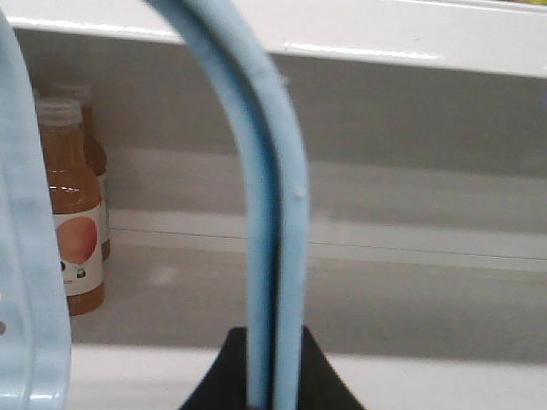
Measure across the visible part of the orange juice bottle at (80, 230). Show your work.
Physical span ≈ 19.6 cm
Edges: (59, 97), (93, 308)
Span in pixels = sqrt((93 - 59)^2 + (308 - 97)^2) = 214 px
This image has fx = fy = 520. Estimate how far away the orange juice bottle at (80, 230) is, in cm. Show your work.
Distance = focal length * physical span / span in pixels = 520 * 19.6 / 214 = 47.6 cm
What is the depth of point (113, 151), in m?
0.595
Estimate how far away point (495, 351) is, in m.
0.511
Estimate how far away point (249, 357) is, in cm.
9.0
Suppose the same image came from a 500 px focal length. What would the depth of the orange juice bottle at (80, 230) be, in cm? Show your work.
Distance = focal length * physical span / span in pixels = 500 * 19.6 / 214 = 45.8 cm
